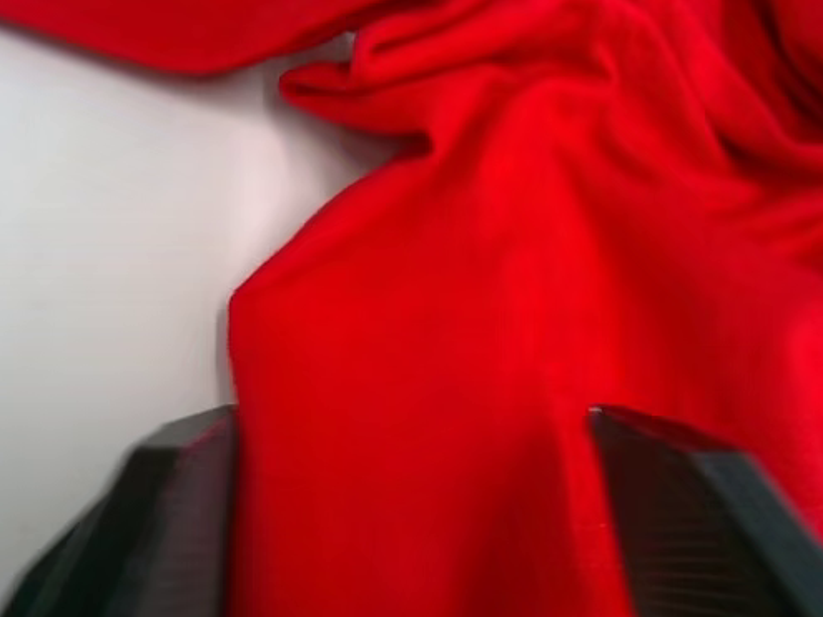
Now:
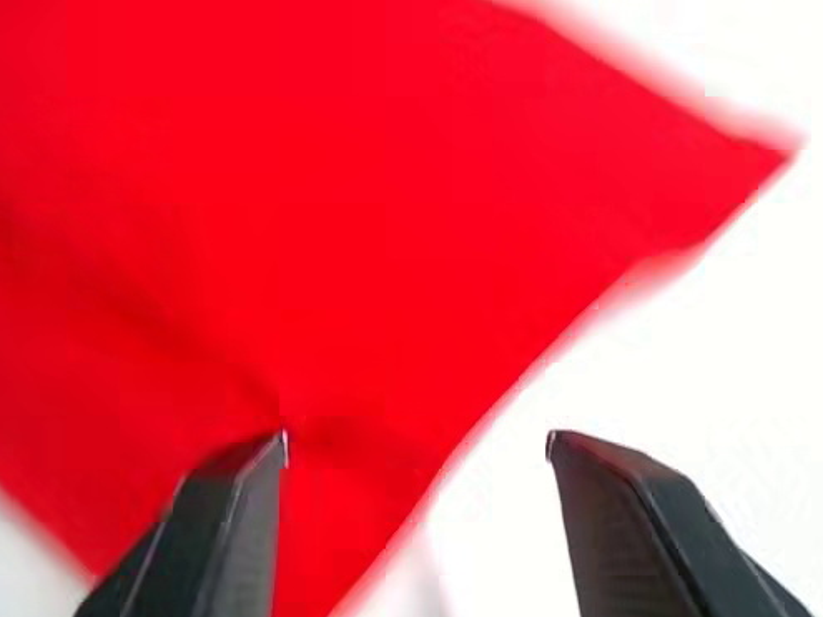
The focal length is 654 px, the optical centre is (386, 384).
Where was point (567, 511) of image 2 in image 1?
on the gripper
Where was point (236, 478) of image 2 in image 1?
on the gripper
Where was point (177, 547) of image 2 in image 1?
on the gripper
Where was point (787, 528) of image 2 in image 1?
out of view
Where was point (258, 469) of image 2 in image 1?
on the gripper
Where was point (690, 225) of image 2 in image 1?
out of view
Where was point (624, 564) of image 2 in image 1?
on the gripper
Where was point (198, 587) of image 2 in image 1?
on the gripper
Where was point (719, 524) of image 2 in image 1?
on the gripper
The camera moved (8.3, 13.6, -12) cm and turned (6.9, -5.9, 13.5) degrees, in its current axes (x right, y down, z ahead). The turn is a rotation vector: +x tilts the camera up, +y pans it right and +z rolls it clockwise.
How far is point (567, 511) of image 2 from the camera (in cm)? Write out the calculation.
In image 1: it moves with the camera, so can't triangulate
Estimated depth ≈ 9.6 cm
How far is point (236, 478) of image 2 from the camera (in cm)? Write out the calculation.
In image 1: it moves with the camera, so can't triangulate
Estimated depth ≈ 7.5 cm
